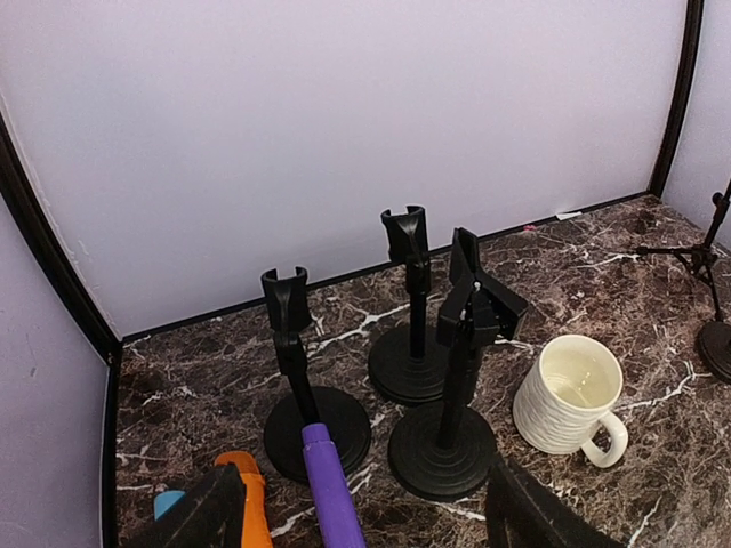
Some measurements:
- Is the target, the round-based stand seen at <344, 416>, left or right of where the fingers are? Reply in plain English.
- Left, that's it.
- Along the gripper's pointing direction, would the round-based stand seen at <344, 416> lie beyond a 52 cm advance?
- nope
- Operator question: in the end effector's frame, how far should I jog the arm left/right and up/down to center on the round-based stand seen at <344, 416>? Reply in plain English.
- It's 1.6 cm left and 20.0 cm down in the gripper's frame.
